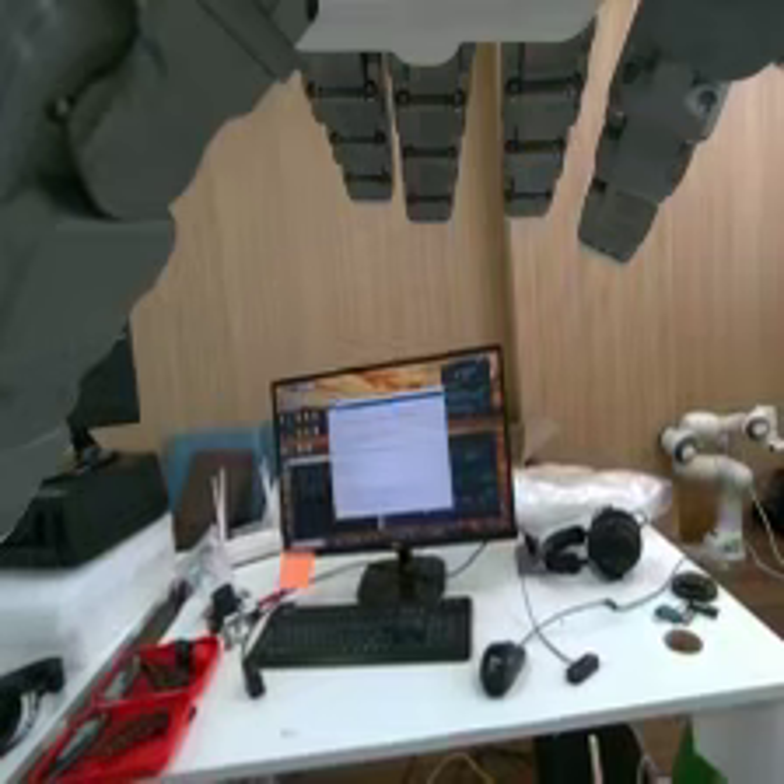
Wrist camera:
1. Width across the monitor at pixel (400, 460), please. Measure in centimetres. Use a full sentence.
The breadth of the monitor at pixel (400, 460) is about 51.7 centimetres.
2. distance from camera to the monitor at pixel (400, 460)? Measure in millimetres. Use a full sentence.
The distance from the camera to the monitor at pixel (400, 460) is 1071 millimetres.
